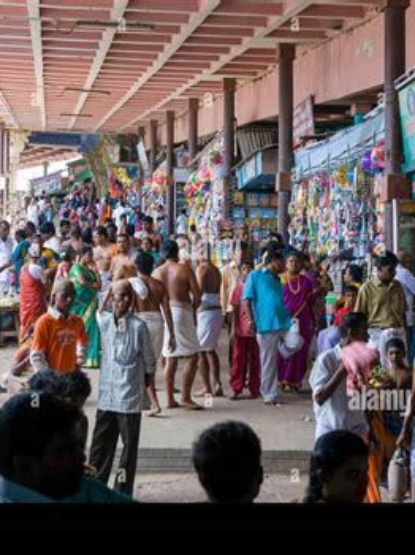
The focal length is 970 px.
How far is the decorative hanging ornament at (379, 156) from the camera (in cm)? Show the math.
Endpoints: (380, 141), (380, 170)
True size ≈ 32.1 cm
Size in pixels = 170 - 141 = 29 px
Depth = focal length × true size / size in pixels = 970 × 32.1 / 29 = 1073.7 cm
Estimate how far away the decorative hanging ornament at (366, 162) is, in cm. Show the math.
Endpoints: (367, 150), (367, 172)
True size ≈ 25.9 cm
Size in pixels = 172 - 150 = 22 px
Depth = focal length × true size / size in pixels = 970 × 25.9 / 22 = 1142.0 cm
